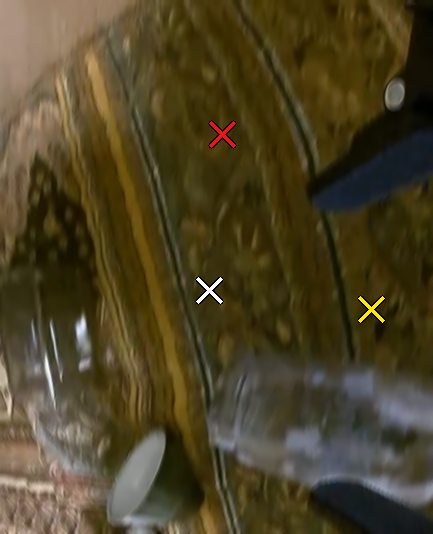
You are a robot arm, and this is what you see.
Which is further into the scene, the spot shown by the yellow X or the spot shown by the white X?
the spot shown by the white X

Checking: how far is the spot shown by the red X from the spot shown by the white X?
0.099 m

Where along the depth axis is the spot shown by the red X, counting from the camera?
0.241 m

